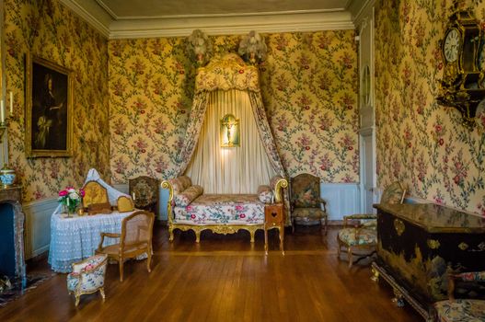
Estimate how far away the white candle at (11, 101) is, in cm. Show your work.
Edges: (11, 91), (11, 115)
Physical size ≈ 28.2 cm
Size in the image = 115 − 91 = 24 px
Focal length ≈ 350 px
Depth = focal length × physical size ÷ size in the image = 350 × 28.2 ÷ 24 = 411.2 cm
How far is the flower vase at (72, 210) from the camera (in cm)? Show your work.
Edges: (72, 202), (72, 217)
Physical size ≈ 18.5 cm
Size in the image = 217 − 202 = 15 px
Depth = focal length × physical size ÷ size in the image = 350 × 18.5 ÷ 15 = 431.7 cm
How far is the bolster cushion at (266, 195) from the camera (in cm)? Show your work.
Edges: (265, 185), (265, 203)
Physical size ≈ 29.6 cm
Size in the image = 203 − 185 = 18 px
Depth = focal length × physical size ÷ size in the image = 350 × 29.6 ÷ 18 = 575.6 cm
